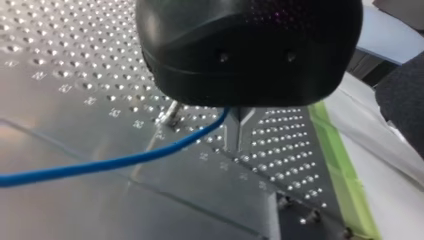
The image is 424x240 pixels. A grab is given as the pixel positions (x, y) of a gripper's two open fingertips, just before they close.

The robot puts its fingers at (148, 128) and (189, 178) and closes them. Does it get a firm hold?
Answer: Yes

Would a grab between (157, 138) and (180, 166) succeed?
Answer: Yes

